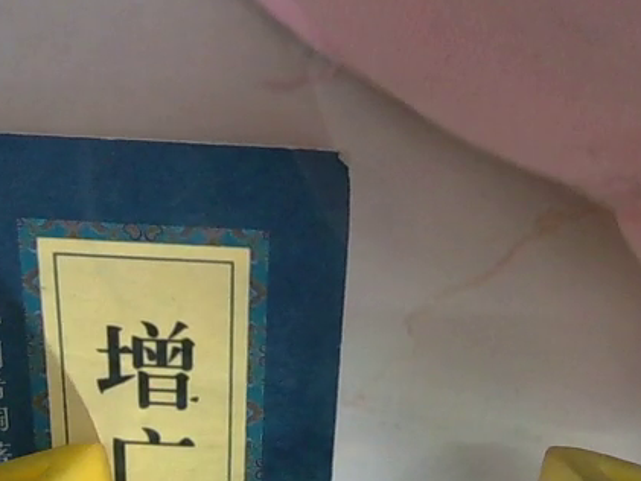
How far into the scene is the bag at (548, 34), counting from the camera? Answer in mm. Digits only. 85
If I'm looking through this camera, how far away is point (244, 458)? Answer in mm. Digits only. 100
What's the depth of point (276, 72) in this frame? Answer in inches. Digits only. 3.6
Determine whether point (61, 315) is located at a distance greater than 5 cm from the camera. yes
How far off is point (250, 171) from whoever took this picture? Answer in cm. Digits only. 9.2
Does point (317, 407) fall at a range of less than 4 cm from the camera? no
